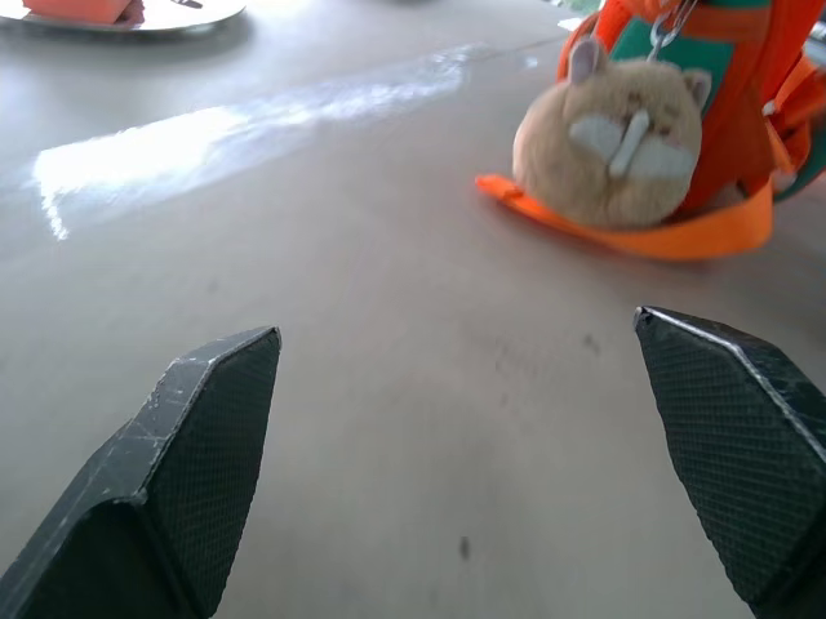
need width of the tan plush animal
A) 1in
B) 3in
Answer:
B)
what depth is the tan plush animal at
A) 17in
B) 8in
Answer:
B)
